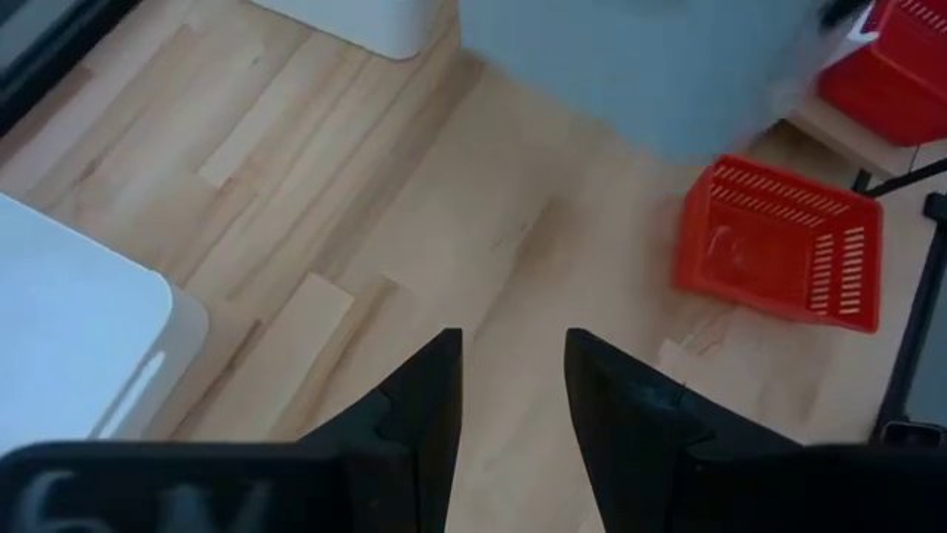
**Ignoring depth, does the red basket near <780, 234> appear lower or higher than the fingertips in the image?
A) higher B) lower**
A

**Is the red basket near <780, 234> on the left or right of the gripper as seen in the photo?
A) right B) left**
A

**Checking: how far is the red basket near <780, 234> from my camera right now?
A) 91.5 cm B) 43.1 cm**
B

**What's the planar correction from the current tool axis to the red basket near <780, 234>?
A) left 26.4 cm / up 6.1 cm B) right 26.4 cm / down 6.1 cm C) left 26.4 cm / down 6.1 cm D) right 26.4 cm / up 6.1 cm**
B

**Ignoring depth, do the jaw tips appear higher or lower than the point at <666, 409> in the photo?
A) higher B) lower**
A

